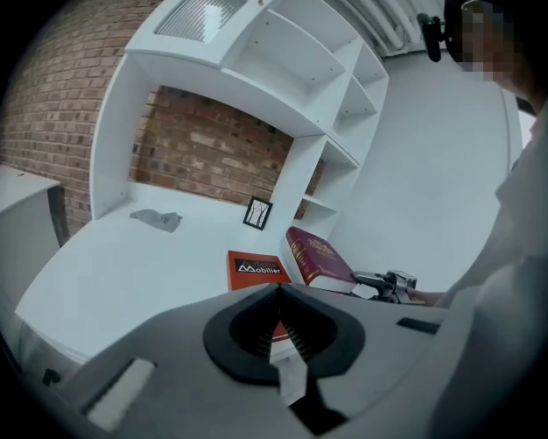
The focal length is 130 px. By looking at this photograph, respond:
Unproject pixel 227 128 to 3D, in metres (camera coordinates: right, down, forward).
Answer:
(-0.224, -0.432, 0.538)

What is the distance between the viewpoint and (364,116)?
53.1cm

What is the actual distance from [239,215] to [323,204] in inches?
16.47

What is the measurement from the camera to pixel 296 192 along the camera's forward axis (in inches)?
20.67

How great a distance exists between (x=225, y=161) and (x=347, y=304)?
2.297 feet

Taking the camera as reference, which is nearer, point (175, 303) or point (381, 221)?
point (175, 303)

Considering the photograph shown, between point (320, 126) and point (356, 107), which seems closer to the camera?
point (320, 126)

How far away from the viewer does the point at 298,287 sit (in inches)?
3.74

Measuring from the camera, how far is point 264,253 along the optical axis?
501 millimetres

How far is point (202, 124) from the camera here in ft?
1.602

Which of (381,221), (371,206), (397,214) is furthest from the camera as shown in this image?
(371,206)

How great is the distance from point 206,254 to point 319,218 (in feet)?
1.977

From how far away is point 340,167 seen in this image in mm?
653

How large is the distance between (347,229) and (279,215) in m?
0.612

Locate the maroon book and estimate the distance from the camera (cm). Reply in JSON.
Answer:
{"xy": [315, 254], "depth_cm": 31.7}

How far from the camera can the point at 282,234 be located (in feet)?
1.835

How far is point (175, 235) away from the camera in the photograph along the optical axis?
0.382 m

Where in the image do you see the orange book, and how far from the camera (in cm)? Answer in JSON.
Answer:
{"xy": [254, 266], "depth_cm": 35.5}

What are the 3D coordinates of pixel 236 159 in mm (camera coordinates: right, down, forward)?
(-189, -305, 623)
